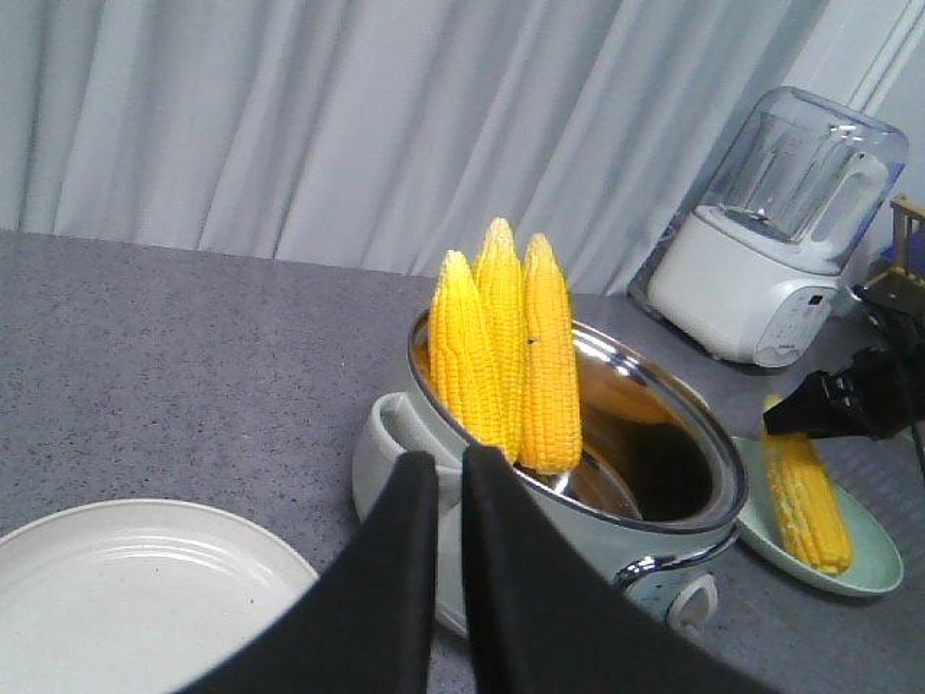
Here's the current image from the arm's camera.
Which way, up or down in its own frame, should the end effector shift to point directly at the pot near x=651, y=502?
down
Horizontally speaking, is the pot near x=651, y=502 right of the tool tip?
yes
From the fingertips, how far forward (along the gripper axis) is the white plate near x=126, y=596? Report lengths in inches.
7.9 inches
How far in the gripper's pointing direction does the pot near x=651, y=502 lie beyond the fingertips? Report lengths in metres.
0.333 metres
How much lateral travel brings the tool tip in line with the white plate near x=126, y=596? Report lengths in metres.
left by 0.164 metres
